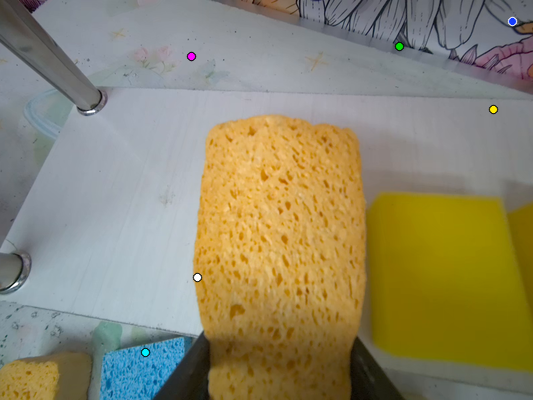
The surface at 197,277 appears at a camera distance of 83 mm.
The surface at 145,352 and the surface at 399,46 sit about 465 mm from each other.
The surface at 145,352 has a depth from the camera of 194 mm.
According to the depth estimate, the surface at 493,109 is 178 mm from the camera.
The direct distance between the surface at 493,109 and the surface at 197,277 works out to 252 mm.
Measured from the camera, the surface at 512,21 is 251 mm away.
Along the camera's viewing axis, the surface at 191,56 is 349 mm out.
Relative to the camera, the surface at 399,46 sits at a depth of 326 mm.
